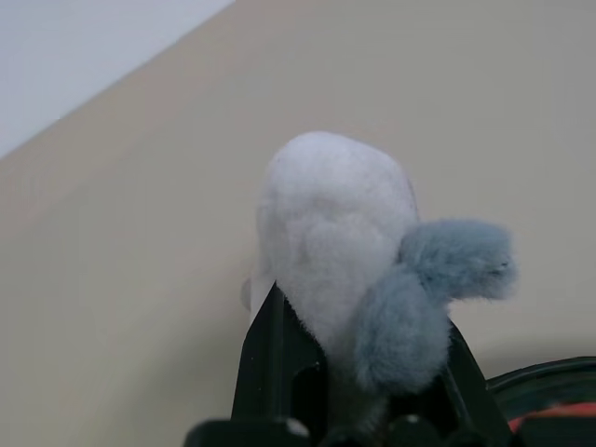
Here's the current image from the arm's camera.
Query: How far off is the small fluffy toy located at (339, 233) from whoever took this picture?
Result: That's 0.067 metres.
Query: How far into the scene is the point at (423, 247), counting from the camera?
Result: Estimated at 0.065 metres.
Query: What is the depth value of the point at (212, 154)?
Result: Somewhere near 0.315 metres.
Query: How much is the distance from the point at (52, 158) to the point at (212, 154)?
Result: approx 0.223 metres
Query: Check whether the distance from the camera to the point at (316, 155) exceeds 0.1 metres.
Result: no
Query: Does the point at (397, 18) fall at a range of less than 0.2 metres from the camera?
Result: no
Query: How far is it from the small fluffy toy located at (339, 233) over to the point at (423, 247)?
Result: About 0.015 metres apart.
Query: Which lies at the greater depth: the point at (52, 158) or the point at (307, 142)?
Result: The point at (52, 158) is further away.
